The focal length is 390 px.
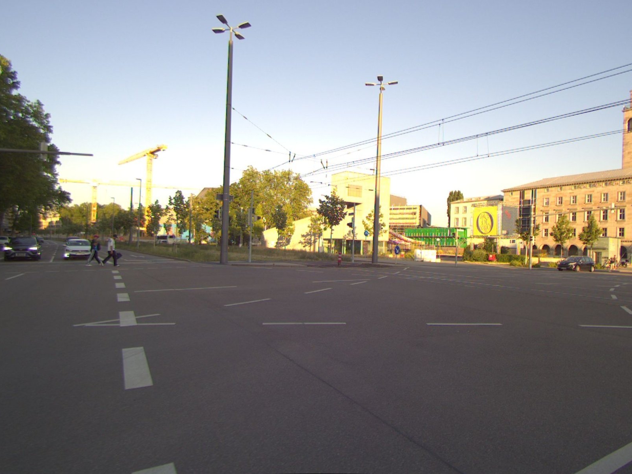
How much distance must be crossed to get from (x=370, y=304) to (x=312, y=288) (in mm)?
3049

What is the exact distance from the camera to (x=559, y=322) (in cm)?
745

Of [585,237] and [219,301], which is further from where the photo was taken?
[585,237]

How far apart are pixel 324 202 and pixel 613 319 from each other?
29064 millimetres

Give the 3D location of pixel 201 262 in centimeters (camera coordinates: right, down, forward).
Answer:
(-646, 141, 2206)

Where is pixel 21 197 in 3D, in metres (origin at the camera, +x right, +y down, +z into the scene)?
(-34.21, -4.42, 45.97)

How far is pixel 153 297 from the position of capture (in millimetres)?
9280

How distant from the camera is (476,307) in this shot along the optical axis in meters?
8.92

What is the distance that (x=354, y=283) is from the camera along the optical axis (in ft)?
43.0

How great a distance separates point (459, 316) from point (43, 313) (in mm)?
7857

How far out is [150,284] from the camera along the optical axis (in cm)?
1185

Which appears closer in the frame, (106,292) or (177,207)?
(106,292)

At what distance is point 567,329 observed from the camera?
677 centimetres

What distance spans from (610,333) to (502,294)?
192 inches

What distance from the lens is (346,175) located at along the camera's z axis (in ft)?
213

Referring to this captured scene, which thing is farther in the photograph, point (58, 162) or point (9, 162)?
point (58, 162)

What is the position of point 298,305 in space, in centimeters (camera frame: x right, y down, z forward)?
(-39, 146, 861)

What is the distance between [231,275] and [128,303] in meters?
6.71

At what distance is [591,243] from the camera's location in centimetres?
5547

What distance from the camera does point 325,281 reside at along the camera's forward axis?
1357 centimetres

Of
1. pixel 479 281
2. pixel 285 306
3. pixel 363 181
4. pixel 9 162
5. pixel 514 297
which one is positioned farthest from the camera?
pixel 363 181

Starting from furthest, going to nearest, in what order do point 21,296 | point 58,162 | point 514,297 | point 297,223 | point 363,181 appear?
point 297,223, point 363,181, point 58,162, point 514,297, point 21,296

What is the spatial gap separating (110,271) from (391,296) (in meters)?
11.9
